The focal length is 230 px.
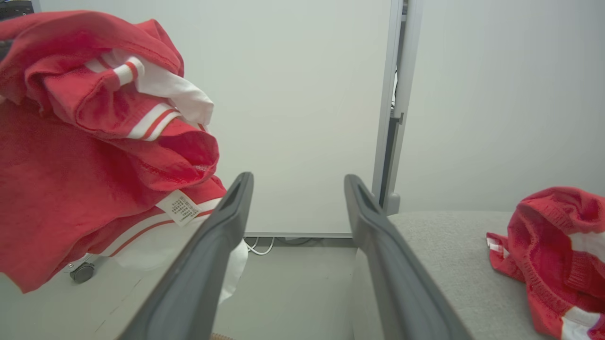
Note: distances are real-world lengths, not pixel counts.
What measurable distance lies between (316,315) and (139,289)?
1.802 feet

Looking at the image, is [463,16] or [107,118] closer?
[107,118]

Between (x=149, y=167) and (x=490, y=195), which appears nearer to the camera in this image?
(x=149, y=167)

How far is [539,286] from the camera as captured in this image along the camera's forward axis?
0.723ft

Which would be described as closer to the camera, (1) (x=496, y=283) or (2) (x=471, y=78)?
(1) (x=496, y=283)

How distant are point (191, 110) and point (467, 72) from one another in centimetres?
72.5

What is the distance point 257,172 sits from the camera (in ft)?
2.429

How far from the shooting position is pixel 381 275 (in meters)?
0.066

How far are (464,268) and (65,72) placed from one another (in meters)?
0.439

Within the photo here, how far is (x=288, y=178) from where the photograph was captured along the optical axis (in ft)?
2.453

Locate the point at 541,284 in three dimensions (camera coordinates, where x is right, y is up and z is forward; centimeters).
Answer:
(24.4, -11.9, 21.9)

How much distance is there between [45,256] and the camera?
0.135 m

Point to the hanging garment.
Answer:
(94,141)

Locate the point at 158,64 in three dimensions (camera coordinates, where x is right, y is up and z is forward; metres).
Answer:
(-0.091, 0.066, 0.145)

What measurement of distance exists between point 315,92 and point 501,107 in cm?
53.3

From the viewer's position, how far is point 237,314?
628 millimetres

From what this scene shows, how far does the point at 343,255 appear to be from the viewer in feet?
2.717

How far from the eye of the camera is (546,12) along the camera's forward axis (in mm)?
544
